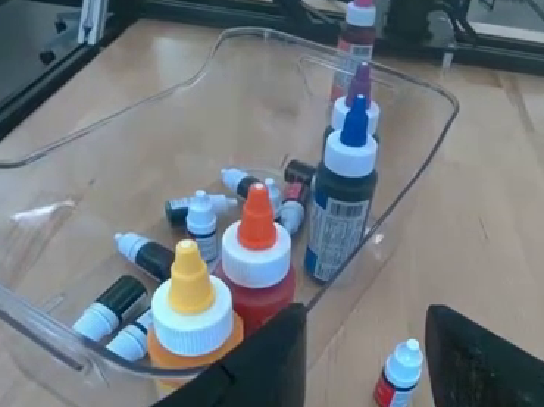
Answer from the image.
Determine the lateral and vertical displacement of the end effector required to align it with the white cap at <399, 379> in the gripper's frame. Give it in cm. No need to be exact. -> About 2 cm right and 8 cm down.
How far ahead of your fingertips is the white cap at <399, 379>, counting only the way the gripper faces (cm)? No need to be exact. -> Roughly 10 cm.
